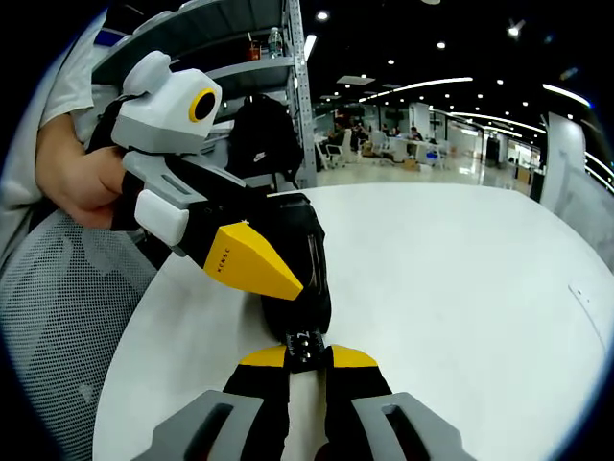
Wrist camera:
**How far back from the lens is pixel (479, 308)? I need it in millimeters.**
The camera is 139 mm from pixel (479, 308).

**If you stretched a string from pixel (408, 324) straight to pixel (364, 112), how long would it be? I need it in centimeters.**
It comes to 620.0 cm.

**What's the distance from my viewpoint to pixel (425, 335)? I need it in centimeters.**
About 13.3 cm.

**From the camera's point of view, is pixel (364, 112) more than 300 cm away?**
Yes

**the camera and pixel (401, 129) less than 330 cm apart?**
No

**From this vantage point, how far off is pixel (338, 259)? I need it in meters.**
0.237 m or so.

